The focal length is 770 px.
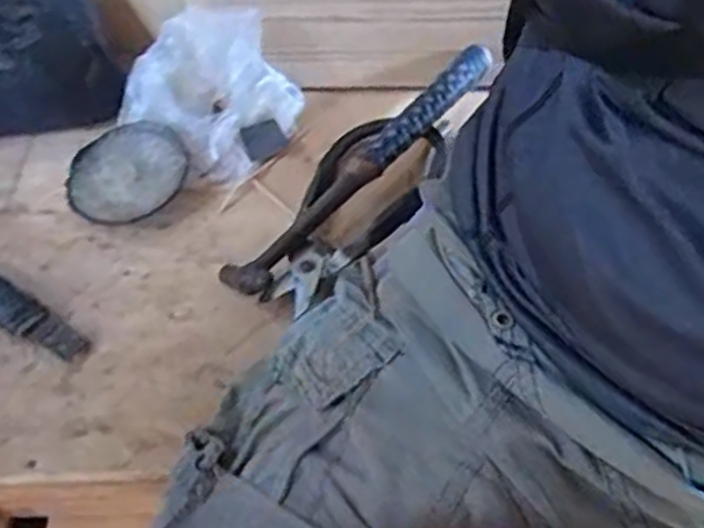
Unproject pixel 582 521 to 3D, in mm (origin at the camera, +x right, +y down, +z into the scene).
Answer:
(119, 133, 394)

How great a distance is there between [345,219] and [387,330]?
20.6 cm

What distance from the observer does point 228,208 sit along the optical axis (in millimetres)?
620

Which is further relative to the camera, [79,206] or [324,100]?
[324,100]

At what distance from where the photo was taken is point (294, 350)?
0.460 meters

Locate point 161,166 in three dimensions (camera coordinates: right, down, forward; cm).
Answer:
(-15.2, -7.8, 62.6)

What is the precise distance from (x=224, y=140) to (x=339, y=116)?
109 mm

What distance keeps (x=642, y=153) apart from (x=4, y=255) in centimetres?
48.6

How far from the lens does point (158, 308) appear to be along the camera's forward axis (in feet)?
1.835

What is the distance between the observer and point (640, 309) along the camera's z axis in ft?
0.949

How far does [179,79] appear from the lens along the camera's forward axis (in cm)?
63.3

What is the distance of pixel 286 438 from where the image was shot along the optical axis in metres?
0.411

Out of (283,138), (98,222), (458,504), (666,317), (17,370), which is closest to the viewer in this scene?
(666,317)

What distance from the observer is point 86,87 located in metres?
0.665

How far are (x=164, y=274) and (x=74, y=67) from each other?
20.5 cm

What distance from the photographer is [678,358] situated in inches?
11.58

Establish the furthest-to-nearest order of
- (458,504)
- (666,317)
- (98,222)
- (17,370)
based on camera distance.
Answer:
1. (98,222)
2. (17,370)
3. (458,504)
4. (666,317)

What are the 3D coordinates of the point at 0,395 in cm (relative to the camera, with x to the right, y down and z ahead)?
(-22.8, 8.5, 51.5)

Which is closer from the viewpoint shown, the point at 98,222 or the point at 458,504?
the point at 458,504

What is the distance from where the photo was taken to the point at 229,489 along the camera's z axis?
431mm

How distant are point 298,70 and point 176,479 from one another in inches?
15.16

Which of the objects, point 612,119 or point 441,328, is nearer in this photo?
point 612,119

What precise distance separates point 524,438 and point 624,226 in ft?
0.459
